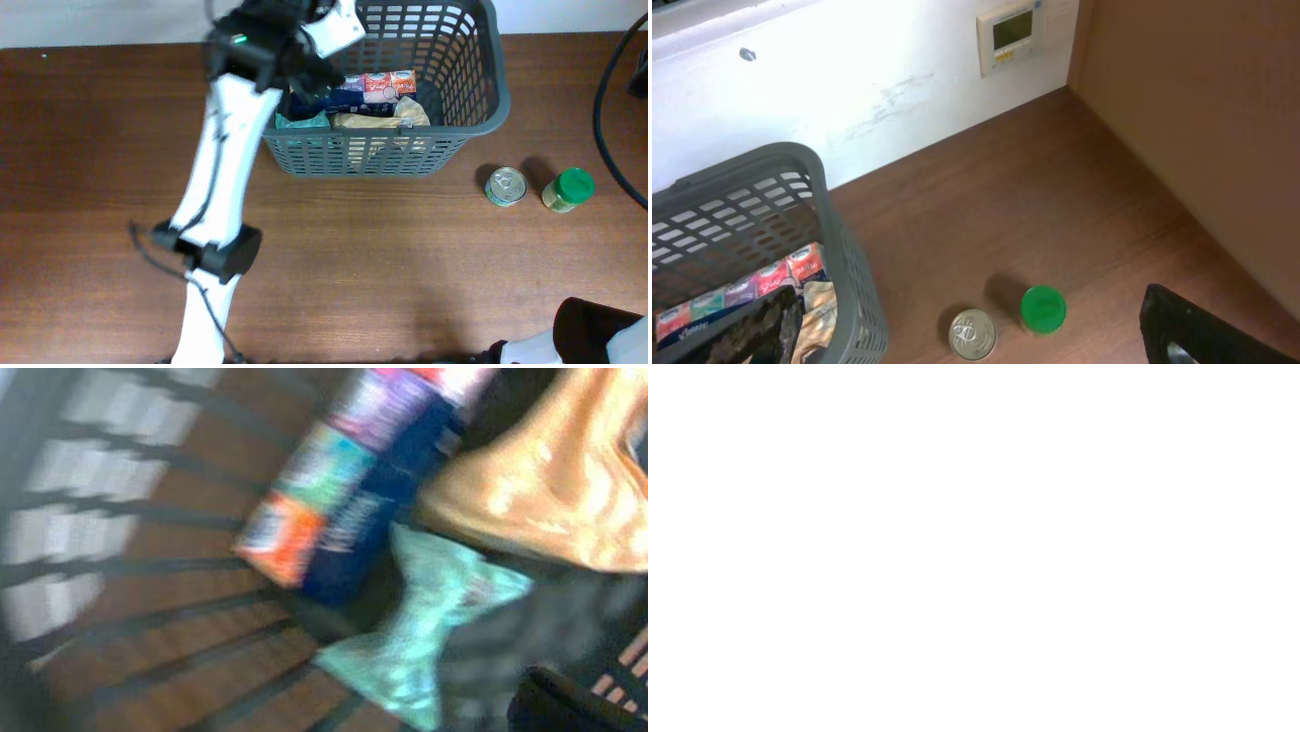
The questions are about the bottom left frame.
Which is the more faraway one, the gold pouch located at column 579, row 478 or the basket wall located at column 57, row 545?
Of the gold pouch located at column 579, row 478 and the basket wall located at column 57, row 545, the camera is farther from the gold pouch.

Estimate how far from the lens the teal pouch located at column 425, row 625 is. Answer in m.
The camera sees the teal pouch located at column 425, row 625 at a depth of 0.367 m.

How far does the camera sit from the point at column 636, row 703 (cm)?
The point at column 636, row 703 is at a depth of 33.5 cm.

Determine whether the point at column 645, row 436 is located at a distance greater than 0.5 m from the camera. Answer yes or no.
no

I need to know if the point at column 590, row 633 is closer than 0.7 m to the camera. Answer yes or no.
yes

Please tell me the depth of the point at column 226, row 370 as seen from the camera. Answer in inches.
From the viewpoint of this photo, the point at column 226, row 370 is 10.5 in away.

